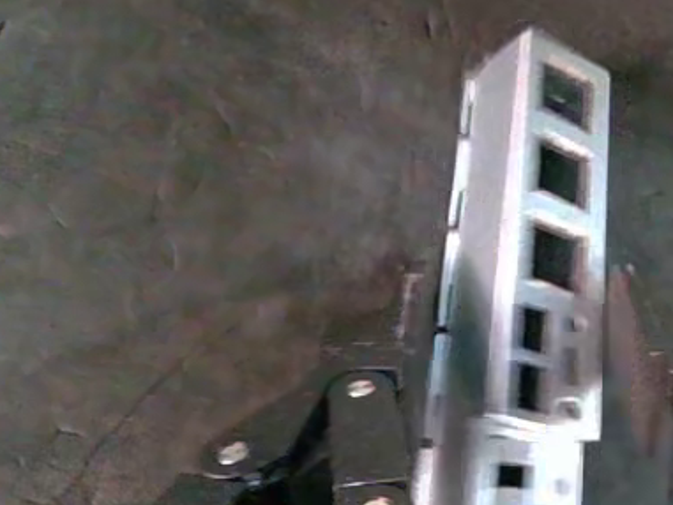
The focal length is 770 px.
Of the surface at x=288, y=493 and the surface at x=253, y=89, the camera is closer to the surface at x=288, y=493.
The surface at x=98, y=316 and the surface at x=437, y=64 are 9.9 cm apart.
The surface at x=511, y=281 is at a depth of 15.1 cm.
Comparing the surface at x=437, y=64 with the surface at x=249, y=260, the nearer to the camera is the surface at x=249, y=260.
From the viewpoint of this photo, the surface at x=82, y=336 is 14.5 cm away.
